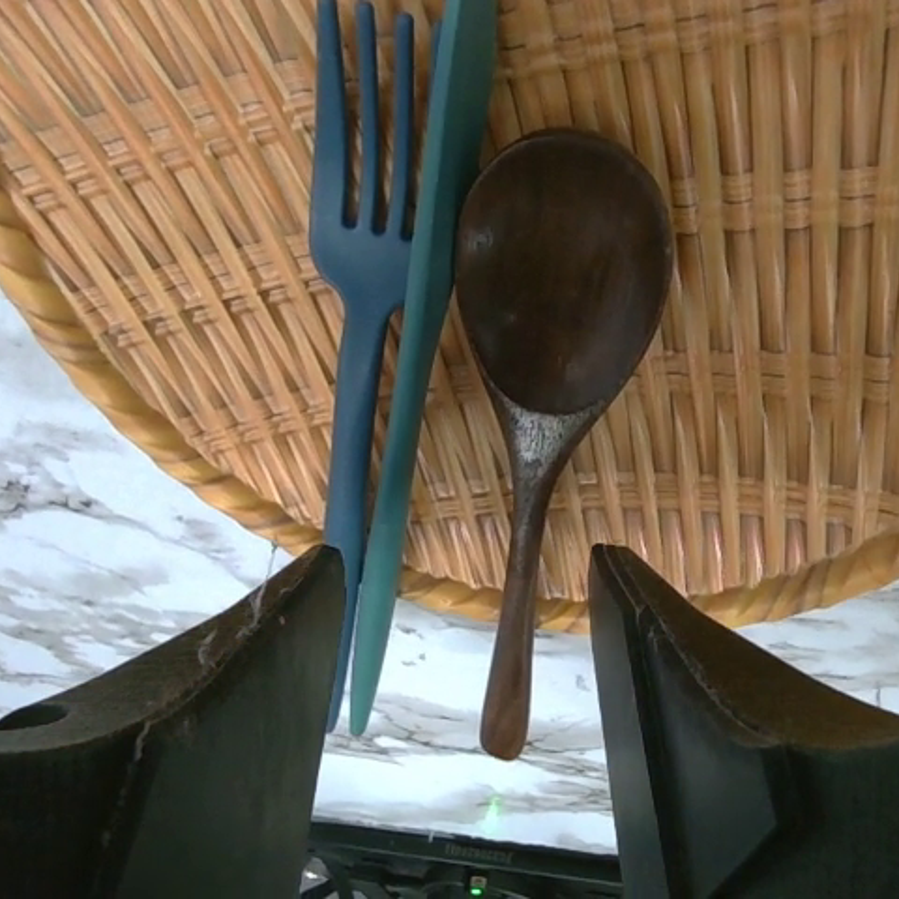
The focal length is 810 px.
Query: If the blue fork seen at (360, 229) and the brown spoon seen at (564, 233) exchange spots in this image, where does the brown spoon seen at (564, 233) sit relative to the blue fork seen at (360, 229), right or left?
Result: left
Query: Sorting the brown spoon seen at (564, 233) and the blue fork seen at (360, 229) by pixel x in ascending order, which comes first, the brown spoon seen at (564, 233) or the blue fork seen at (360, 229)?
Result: the blue fork
